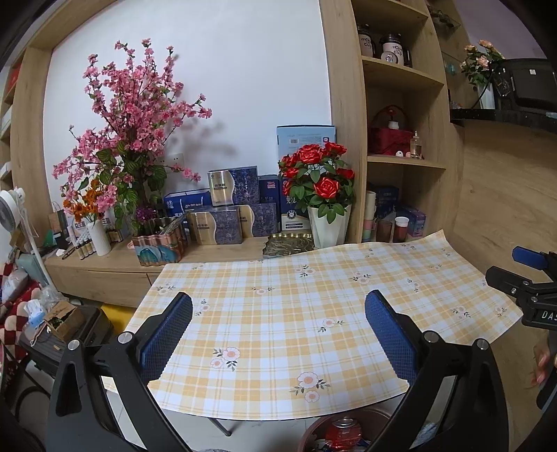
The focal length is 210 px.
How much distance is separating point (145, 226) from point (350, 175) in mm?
938

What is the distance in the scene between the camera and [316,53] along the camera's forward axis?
0.797 m

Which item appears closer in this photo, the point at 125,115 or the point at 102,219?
the point at 125,115

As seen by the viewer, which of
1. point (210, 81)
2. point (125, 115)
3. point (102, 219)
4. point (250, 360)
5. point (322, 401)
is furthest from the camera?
point (102, 219)

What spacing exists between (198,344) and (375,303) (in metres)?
0.462

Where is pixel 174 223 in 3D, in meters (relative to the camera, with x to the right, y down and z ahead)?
(-0.438, -0.032, 0.847)

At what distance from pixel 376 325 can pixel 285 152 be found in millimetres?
939

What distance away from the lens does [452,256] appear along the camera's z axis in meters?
0.668

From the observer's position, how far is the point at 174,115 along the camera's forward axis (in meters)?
0.705

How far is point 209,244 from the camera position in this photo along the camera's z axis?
0.967 m

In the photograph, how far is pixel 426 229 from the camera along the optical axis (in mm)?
865

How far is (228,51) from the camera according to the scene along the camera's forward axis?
0.782 m

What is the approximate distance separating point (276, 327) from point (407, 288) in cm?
41.0

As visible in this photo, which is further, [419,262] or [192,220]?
[192,220]

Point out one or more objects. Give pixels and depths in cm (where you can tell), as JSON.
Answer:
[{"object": "can", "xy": [343, 433]}, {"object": "pink blossom arrangement", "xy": [132, 139], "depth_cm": 72.8}, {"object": "red rose pot", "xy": [323, 195], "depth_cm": 66.4}, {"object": "metal tray", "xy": [288, 243], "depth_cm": 93.2}, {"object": "black case", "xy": [46, 345]}, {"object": "yellow plaid cloth", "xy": [295, 313], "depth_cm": 51.7}]

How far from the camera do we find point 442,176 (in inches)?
27.74

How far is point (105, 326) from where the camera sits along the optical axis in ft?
2.454

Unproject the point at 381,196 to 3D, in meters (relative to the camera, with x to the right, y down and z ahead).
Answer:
(0.542, -0.178, 1.009)
